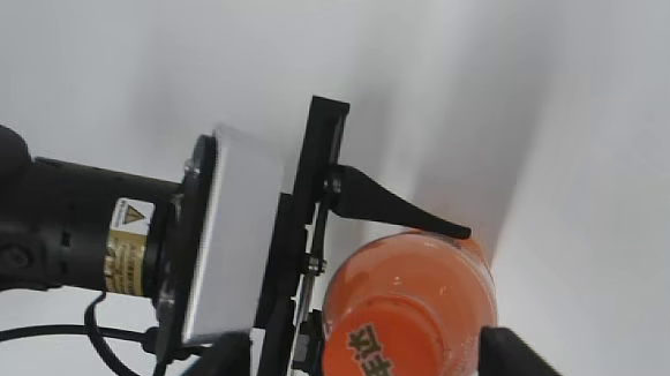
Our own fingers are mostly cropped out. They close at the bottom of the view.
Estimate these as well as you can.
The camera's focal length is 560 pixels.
**Question:** Quick one: depth of the cap at pixel [381, 367]? Roughly is fine. Reply in plain English.
**Answer:** From the viewpoint of this photo, the cap at pixel [381, 367] is 14 centimetres away.

